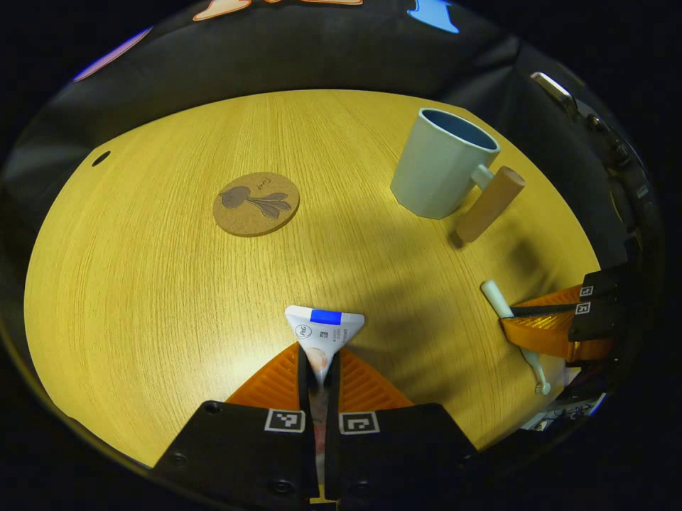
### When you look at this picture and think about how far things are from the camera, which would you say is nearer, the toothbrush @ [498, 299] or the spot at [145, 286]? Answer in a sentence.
Of the toothbrush @ [498, 299] and the spot at [145, 286], the camera is closer to the spot at [145, 286].

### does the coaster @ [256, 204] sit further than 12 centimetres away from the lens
Yes.

